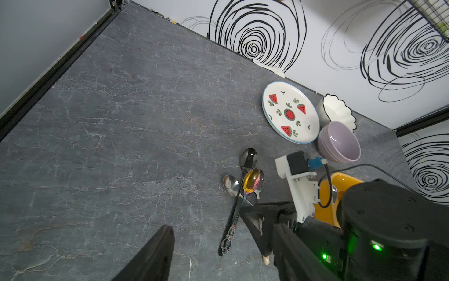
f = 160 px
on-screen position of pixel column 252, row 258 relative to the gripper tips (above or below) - Below.
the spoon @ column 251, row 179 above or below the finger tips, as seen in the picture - Above.
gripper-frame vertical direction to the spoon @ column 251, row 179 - Down.
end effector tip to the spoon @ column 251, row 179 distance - 0.25 metres.
